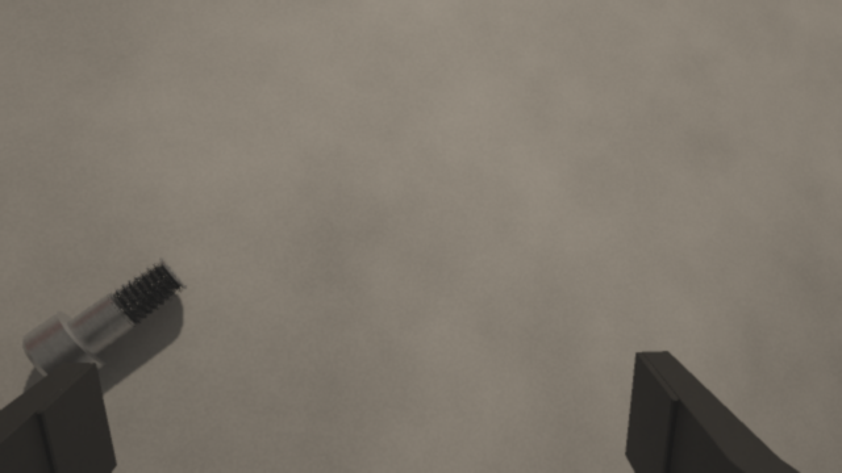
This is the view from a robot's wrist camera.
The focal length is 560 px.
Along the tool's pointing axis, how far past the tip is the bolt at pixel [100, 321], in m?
0.022 m.
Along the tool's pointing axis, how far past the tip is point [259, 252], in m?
0.048 m.
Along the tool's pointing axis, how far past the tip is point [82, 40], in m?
0.073 m.
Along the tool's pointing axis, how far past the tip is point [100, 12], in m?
0.079 m.
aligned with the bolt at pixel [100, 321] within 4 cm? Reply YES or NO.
NO.
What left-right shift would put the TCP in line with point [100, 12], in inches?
3.1 in left.
